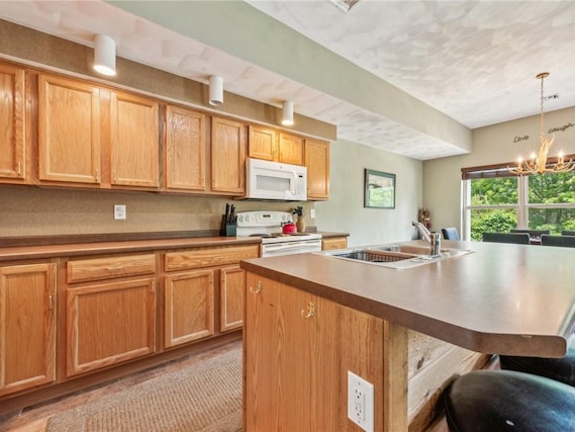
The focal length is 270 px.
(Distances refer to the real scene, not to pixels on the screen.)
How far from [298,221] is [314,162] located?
0.80m

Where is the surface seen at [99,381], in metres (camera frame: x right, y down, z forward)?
(-1.30, 1.15, 1.97)

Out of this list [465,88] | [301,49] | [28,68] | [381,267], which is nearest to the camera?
[381,267]

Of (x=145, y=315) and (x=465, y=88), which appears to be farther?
(x=465, y=88)

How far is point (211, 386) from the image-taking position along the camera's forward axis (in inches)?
74.1

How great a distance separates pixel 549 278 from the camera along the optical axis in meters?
0.93

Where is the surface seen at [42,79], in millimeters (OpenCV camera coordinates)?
(-1621, -909, 1916)

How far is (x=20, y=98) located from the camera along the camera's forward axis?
1.85 metres

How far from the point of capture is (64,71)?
6.37ft

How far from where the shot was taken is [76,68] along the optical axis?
1.98 metres

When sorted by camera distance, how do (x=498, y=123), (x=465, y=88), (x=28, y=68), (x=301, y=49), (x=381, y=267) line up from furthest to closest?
1. (x=498, y=123)
2. (x=465, y=88)
3. (x=301, y=49)
4. (x=28, y=68)
5. (x=381, y=267)

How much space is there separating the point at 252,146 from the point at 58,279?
1.95 m

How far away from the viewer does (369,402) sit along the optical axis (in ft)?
2.31

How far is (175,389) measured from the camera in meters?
1.88

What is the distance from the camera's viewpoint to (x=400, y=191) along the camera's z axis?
519 centimetres

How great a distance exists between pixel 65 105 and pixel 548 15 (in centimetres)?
373

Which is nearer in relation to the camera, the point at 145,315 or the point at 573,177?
the point at 145,315

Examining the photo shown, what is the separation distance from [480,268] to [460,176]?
4.70 meters

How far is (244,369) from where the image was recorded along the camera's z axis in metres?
1.27

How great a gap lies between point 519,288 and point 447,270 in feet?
0.93

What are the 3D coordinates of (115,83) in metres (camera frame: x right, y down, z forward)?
(-1.28, -0.99, 2.13)

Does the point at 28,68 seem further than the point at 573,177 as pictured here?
No

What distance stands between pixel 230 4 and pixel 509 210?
5.06 m
